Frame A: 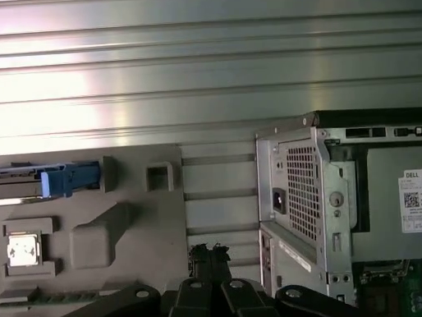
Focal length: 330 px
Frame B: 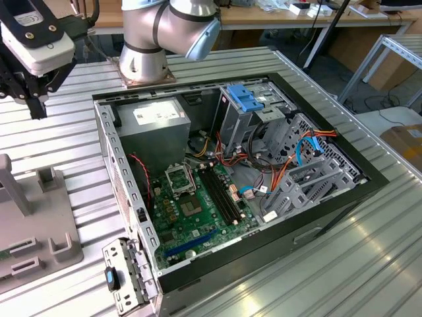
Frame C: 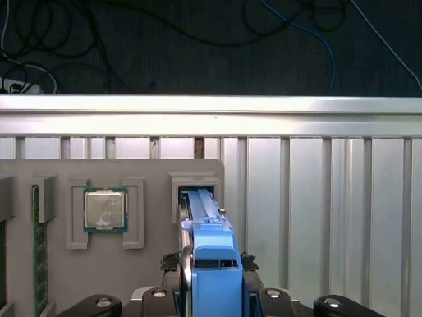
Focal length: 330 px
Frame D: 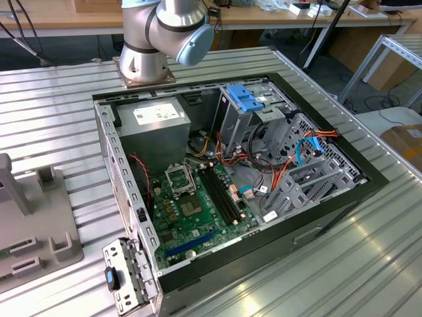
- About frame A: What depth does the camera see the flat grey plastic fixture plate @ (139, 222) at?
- 363 mm
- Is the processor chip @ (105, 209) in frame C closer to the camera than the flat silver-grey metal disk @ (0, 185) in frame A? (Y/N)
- N
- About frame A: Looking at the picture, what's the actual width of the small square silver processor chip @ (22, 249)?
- 34 mm
